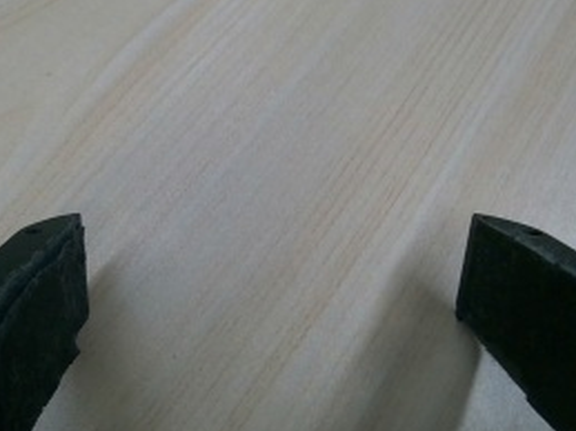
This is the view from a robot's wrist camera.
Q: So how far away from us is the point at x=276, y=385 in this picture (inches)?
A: ~3.8 in
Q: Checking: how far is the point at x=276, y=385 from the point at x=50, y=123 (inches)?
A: ~3.3 in
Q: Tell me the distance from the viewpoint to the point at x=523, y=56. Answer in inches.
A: ~5.5 in
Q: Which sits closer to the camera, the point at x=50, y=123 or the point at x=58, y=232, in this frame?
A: The point at x=58, y=232
